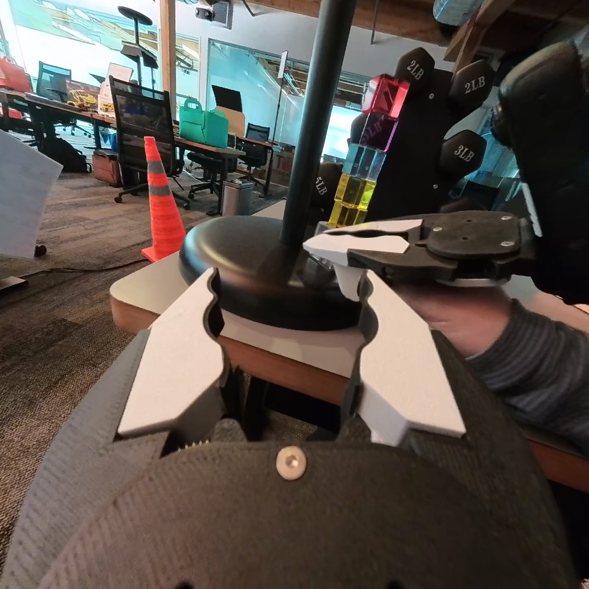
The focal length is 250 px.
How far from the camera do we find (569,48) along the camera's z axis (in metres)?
0.095

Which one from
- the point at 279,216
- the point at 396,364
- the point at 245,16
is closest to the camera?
the point at 396,364

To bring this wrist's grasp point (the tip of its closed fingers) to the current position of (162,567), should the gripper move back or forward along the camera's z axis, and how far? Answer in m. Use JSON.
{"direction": "back", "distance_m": 0.114}

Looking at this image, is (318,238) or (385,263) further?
(318,238)

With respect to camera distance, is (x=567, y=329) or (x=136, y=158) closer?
(x=567, y=329)

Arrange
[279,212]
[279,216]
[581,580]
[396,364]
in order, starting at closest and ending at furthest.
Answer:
1. [396,364]
2. [581,580]
3. [279,216]
4. [279,212]

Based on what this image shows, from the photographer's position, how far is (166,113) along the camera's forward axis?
2.109 metres

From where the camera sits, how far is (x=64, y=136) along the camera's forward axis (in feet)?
15.739

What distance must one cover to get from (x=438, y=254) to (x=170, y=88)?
6220mm

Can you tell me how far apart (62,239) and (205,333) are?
2167mm

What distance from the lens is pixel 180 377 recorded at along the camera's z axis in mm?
72

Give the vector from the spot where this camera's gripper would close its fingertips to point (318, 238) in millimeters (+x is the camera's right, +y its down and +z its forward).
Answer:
(21, -35, 71)

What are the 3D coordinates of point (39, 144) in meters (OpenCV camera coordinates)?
(-3.026, -1.774, 2.932)

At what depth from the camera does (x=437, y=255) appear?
5.96 inches

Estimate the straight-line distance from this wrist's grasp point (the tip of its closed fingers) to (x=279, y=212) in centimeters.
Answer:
46.4

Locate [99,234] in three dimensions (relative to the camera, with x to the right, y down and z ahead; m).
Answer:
(-1.421, -0.439, 1.798)

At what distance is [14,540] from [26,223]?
1501 mm

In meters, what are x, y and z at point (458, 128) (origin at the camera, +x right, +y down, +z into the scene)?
(3.227, -3.257, 4.854)

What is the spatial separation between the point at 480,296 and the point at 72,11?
756.2 cm

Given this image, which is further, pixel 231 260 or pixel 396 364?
pixel 231 260

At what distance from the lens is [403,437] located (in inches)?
2.47

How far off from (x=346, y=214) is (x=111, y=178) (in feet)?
11.988

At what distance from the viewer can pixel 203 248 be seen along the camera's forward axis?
241mm

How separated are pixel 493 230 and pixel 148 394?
197 mm

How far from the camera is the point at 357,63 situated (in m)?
4.833

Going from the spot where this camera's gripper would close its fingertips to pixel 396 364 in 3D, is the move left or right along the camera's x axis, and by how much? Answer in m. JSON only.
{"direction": "right", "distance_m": 0.031}

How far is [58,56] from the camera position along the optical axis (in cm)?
419.0
